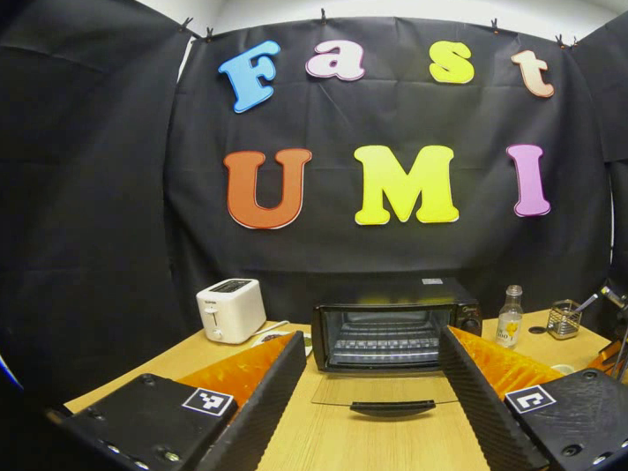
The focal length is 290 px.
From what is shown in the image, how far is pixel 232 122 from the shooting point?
0.92 meters

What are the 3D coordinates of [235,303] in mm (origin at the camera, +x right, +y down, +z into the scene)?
(-202, 195, 679)

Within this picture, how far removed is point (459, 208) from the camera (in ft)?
2.62

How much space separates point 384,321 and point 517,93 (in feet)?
3.31

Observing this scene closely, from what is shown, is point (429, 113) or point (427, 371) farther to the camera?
point (429, 113)

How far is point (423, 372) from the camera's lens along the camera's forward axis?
483 millimetres

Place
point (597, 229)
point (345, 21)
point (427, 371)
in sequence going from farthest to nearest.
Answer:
point (345, 21) → point (597, 229) → point (427, 371)

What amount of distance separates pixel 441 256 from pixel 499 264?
20.7 centimetres

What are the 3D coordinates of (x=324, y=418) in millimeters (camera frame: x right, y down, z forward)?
(-4, 360, 393)

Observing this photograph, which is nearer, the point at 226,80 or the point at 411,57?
the point at 411,57

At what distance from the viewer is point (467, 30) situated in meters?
0.72

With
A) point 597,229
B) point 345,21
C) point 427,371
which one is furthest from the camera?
point 345,21

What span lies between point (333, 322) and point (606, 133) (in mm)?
1196

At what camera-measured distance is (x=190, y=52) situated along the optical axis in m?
0.88

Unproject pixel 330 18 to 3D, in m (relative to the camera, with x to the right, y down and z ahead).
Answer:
(0.004, -1.030, 0.854)

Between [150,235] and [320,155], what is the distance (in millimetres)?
650

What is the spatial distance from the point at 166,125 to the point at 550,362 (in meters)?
1.36

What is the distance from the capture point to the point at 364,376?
1.718 feet

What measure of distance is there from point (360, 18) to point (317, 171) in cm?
77.5

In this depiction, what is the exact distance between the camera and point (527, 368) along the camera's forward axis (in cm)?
7.6

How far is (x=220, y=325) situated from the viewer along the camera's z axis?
0.66 metres

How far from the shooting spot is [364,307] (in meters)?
0.49

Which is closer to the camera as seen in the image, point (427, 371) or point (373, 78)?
point (427, 371)
